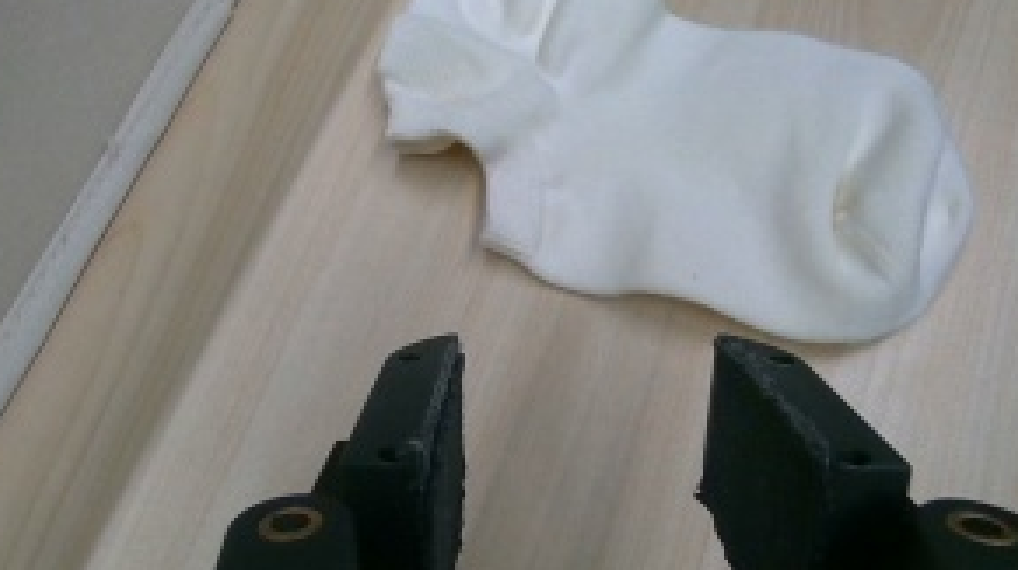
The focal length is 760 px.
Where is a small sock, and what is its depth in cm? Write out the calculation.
Position in the image: (725, 169)
Opposite edges: (385, 45), (952, 257)
Size in the image = √((952 - 385)² + (257 - 45)²) = 605 px
Actual size ≈ 14.8 cm
Distance = focal length · actual size / size in the image = 760 · 14.8 / 605 = 18.6 cm
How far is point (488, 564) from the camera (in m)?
0.163
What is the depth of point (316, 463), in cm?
16.9
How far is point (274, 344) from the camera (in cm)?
17.7
